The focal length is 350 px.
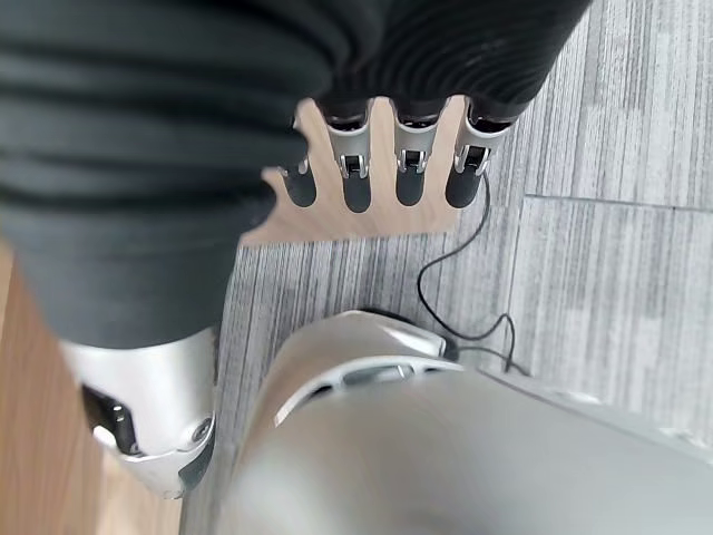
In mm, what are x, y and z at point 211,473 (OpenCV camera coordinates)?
(-226, 336, 632)

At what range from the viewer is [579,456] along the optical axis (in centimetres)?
13.2

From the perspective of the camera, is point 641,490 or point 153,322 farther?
point 641,490

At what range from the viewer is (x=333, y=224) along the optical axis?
48.7cm

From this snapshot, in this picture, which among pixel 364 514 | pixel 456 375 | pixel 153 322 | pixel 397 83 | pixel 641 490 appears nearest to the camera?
pixel 153 322

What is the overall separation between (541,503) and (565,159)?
1.941 feet

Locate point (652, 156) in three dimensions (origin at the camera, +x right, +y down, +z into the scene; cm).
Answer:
(47.4, -19.4, 52.5)

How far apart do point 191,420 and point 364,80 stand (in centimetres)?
7.3

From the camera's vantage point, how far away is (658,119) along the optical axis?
0.524m

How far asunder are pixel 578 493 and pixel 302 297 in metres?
0.524

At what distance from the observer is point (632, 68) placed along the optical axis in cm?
53.4

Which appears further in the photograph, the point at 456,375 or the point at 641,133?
the point at 641,133

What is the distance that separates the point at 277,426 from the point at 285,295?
1.588 feet

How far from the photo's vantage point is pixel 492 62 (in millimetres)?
64

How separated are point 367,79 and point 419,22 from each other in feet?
0.060

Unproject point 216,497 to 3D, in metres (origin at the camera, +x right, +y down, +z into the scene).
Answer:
(-0.214, 0.377, 0.627)

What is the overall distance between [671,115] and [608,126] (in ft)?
0.297

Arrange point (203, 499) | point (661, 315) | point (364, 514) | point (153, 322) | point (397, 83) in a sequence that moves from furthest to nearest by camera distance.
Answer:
point (203, 499) > point (661, 315) > point (364, 514) > point (397, 83) > point (153, 322)

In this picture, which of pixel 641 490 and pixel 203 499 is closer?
pixel 641 490

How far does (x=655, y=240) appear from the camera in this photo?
0.518 meters

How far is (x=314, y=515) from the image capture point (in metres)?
0.102

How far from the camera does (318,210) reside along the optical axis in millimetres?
407

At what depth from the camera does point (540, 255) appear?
1.796 feet
